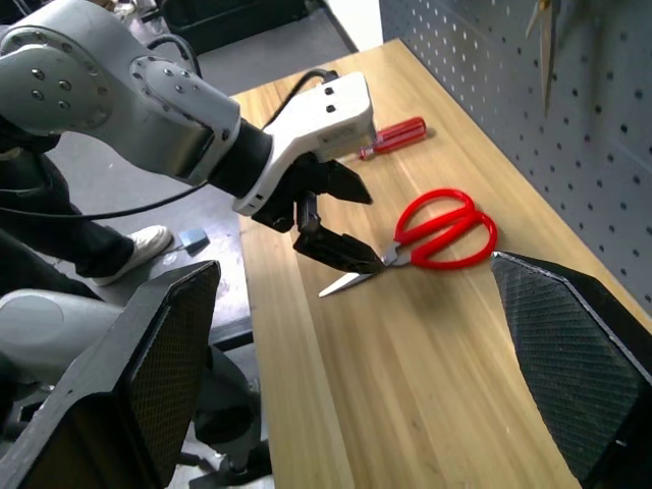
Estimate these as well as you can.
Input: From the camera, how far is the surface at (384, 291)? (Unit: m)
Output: Approx. 0.34 m
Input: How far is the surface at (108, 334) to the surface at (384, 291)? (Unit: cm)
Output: Approx. 29 cm
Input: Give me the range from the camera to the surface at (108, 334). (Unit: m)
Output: Approx. 0.07 m
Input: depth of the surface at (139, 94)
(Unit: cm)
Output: Approx. 22 cm
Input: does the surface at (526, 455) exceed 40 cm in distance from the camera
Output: No
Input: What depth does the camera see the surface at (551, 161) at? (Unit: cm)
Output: Approx. 33 cm
